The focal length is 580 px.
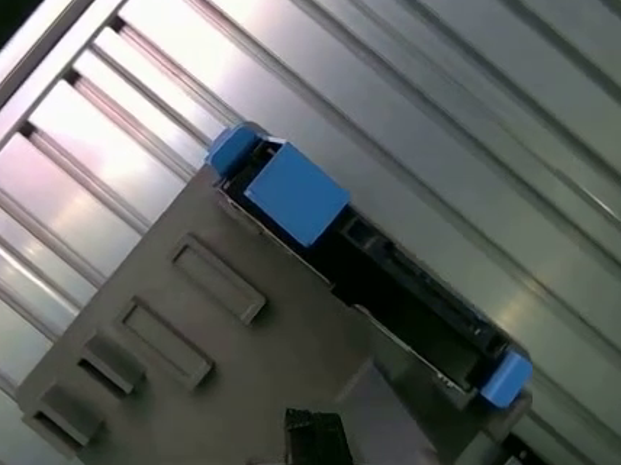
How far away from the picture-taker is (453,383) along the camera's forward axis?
0.182 m

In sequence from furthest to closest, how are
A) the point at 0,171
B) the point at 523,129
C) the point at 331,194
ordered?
the point at 523,129 → the point at 0,171 → the point at 331,194

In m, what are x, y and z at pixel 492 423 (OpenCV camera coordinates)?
(0.093, 0.098, 0.306)

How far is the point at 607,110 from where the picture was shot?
1.111ft

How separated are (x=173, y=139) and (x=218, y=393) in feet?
0.474

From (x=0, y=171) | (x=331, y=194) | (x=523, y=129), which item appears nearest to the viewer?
(x=331, y=194)

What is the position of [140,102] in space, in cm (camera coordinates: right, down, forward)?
(-9.7, -7.4, 31.7)

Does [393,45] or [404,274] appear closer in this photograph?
[404,274]

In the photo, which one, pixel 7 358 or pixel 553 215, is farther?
pixel 553 215

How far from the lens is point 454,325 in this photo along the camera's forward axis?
0.182 meters

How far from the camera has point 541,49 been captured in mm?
333

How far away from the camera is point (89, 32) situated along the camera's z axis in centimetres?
31.1

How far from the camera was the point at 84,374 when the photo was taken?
29.6 centimetres

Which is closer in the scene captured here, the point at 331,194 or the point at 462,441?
the point at 331,194

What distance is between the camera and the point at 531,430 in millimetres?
348

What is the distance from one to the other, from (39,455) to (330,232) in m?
0.250

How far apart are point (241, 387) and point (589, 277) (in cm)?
21.1

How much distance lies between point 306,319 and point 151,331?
8.5cm

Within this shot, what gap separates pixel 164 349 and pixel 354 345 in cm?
10.5

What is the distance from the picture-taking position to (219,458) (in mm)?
326

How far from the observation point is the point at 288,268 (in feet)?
1.054

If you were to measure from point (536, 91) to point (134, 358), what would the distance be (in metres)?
0.274

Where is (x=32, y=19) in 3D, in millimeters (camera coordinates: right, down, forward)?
(-157, -120, 307)
